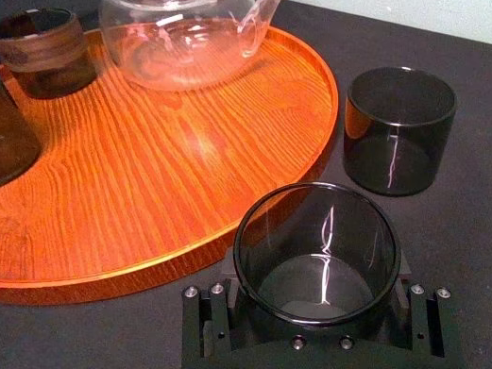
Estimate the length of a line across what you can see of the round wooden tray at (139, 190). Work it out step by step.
Actual size ≈ 20.9 cm
Edges: (31, 168), (323, 163)
Apparent size = √((323 − 31)² + (168 − 163)²) = 292 px
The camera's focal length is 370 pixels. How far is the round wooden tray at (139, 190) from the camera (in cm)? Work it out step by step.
Depth = focal length × actual size ÷ apparent size = 370 × 20.9 ÷ 292 = 26.5 cm
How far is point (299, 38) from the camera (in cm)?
42.1
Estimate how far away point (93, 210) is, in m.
0.232
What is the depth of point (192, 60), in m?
0.309
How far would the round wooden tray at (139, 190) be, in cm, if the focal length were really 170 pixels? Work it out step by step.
Depth = focal length × actual size ÷ apparent size = 170 × 20.9 ÷ 292 = 12.2 cm
